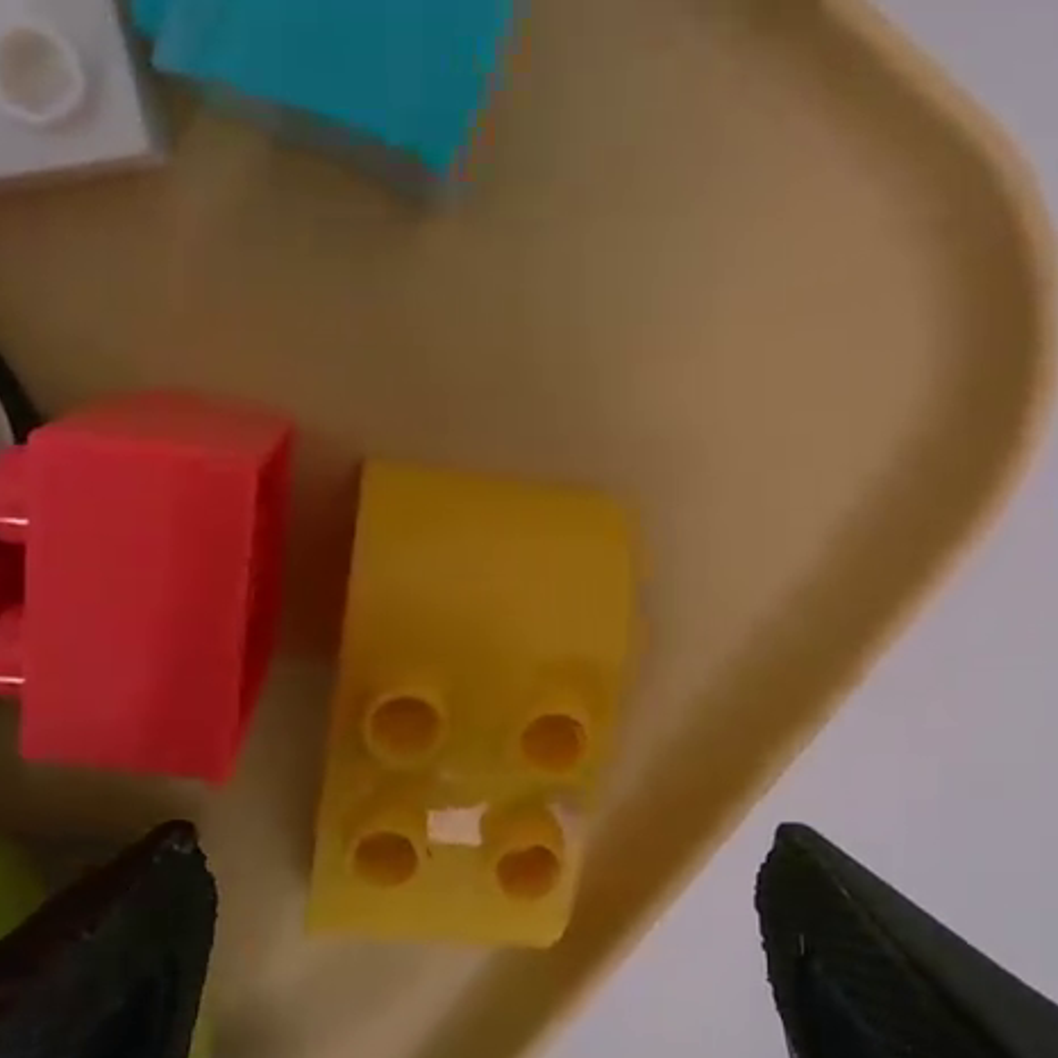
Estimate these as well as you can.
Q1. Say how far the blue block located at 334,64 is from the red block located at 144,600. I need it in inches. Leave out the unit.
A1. 1.9

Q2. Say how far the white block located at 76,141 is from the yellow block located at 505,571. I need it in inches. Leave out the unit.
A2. 2.4

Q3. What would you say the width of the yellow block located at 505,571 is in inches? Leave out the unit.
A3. 1.2

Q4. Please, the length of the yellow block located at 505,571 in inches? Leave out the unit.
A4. 2.2

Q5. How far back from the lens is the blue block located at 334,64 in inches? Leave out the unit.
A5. 2.9

